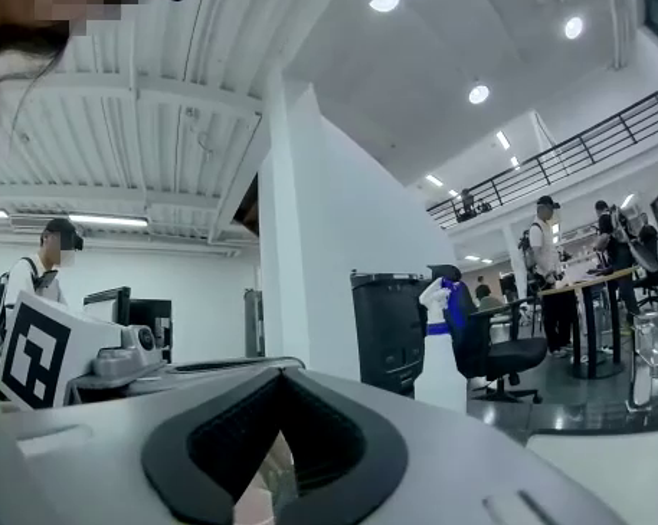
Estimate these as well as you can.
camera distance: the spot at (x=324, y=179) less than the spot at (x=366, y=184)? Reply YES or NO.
YES
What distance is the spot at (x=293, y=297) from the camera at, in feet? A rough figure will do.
By my estimate, the spot at (x=293, y=297) is 3 feet from the camera.
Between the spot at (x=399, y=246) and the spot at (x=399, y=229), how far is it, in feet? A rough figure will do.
The spot at (x=399, y=246) lies at a distance from the spot at (x=399, y=229) of about 1 foot.
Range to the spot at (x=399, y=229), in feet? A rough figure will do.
By my estimate, the spot at (x=399, y=229) is 8 feet from the camera.
